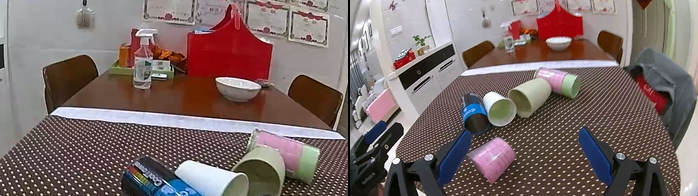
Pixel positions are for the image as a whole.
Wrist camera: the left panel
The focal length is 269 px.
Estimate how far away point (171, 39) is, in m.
1.398
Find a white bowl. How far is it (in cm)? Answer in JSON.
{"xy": [237, 88], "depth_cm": 87.6}
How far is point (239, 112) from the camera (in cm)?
79.7
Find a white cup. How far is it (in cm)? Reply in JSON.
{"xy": [216, 191], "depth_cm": 31.6}
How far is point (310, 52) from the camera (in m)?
1.362
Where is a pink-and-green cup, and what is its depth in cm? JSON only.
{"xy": [288, 150], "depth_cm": 42.9}
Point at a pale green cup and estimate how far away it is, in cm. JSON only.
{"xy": [262, 175], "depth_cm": 37.5}
